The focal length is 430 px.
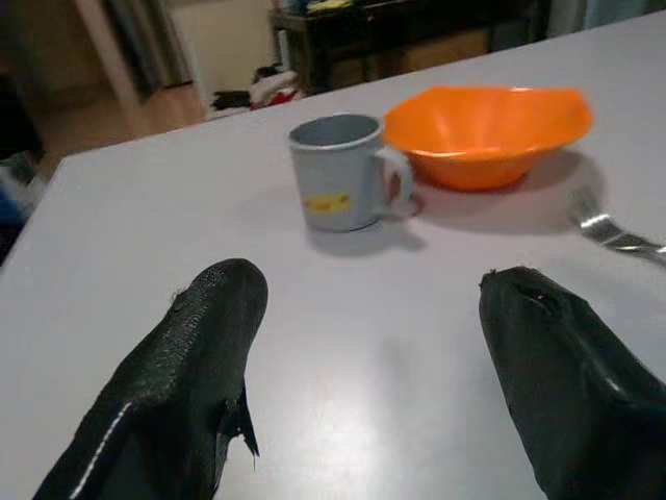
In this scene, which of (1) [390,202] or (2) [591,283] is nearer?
(2) [591,283]

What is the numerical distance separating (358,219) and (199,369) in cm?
28.4

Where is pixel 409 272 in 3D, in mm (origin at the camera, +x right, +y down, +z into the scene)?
(51, 15, 304)

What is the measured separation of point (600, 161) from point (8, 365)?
1.701 feet

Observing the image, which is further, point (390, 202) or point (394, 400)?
point (390, 202)

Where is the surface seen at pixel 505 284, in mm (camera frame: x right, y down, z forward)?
(36, 7, 90)

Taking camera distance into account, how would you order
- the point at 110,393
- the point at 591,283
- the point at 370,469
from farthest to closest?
the point at 591,283 > the point at 370,469 > the point at 110,393

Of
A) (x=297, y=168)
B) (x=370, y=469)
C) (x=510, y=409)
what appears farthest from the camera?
(x=297, y=168)

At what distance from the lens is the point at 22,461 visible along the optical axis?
22.3cm

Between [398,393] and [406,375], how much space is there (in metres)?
0.012

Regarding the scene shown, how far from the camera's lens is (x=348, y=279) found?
306 mm

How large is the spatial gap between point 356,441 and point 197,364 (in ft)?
0.537

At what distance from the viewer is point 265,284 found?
0.103 metres

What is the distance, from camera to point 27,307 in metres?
0.333

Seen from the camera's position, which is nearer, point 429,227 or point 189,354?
point 189,354

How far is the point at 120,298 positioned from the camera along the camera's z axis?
0.325 meters

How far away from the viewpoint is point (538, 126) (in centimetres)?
40.3

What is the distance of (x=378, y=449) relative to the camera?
7.89 inches

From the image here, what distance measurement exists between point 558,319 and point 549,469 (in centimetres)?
2.5

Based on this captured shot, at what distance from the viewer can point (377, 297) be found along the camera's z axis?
0.287 meters

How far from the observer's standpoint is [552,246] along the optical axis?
0.307m

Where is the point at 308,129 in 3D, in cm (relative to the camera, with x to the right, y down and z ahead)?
(-2.5, -10.5, 36.0)

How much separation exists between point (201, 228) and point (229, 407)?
1.107 ft
